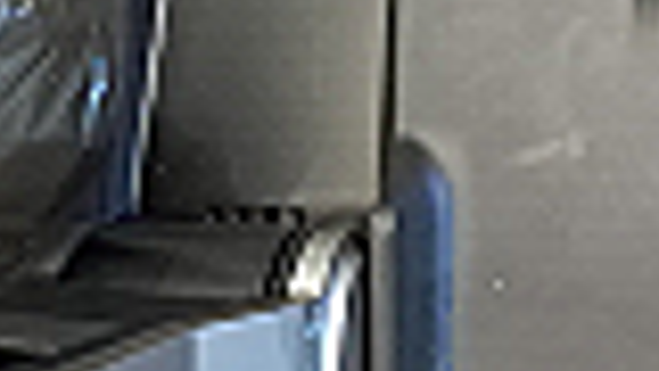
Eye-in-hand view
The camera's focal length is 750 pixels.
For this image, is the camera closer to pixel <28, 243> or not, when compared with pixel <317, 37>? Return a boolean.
True
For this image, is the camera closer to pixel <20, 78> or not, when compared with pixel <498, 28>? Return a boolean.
True
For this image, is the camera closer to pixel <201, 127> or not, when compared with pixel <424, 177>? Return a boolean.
False
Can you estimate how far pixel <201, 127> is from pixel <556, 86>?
Around 22.9 cm.
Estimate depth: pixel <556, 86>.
Around 39.1 cm.
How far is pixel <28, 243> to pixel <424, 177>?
Around 20.3 cm.
